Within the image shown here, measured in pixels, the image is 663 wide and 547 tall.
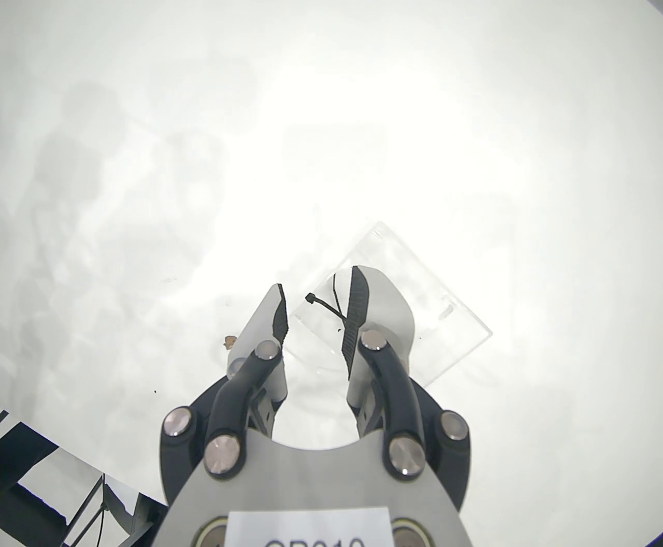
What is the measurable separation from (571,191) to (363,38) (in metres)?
0.169

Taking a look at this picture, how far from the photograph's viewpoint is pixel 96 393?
229 mm

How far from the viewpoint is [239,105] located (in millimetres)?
164

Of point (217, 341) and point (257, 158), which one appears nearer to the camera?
point (257, 158)

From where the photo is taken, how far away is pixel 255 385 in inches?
3.00

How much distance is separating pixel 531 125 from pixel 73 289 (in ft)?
1.208

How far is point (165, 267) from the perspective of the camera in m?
0.197

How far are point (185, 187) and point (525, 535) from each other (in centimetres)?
44.5

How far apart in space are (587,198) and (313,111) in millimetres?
194

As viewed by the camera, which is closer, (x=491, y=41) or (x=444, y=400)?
(x=491, y=41)

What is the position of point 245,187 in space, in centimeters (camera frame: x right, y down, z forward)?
(-5.5, -5.9, 17.8)

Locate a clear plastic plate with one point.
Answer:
(415, 310)

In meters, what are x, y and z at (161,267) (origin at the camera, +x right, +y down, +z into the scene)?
(-0.126, -0.003, 0.197)

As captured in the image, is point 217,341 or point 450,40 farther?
point 217,341

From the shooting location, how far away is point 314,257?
0.185m

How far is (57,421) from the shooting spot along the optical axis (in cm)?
24.0

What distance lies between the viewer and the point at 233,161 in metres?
0.174

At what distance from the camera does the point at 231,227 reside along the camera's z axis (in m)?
0.185
